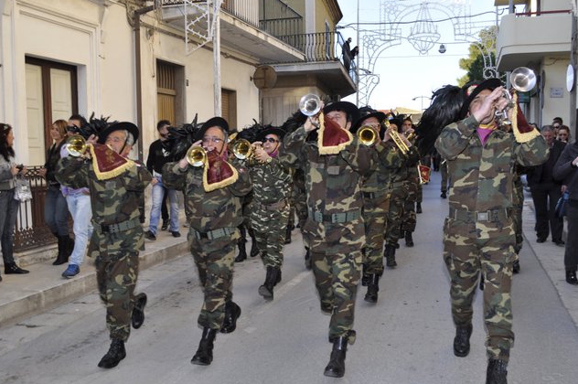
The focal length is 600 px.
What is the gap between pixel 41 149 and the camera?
386 inches

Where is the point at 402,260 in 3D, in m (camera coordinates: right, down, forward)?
(1.62, 0.97, 8.53)

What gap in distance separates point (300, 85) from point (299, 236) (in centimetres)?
1228

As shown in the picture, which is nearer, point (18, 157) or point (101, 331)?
point (101, 331)

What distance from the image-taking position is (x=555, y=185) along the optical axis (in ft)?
30.3

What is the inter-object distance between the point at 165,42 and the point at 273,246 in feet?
25.1

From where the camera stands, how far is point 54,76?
33.2ft

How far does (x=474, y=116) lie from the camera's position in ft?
13.2

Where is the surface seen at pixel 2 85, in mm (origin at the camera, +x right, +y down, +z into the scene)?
(-3967, -1474, 8443)

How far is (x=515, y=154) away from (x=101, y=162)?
124 inches

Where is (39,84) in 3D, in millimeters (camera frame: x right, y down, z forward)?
(-3993, -1722, 9766)

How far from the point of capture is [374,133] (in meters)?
4.94

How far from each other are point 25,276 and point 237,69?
11.0 metres

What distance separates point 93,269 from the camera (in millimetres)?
7747

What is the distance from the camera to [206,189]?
4874mm

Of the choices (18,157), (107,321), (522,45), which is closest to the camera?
(107,321)

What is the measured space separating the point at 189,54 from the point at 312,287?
786 cm

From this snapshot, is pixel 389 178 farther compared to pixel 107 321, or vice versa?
pixel 389 178

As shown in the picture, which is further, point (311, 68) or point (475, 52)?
point (475, 52)

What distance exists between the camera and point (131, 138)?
534 centimetres

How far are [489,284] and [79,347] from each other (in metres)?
3.45

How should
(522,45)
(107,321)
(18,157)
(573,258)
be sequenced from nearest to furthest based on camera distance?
(107,321)
(573,258)
(18,157)
(522,45)

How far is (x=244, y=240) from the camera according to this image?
9.13 meters
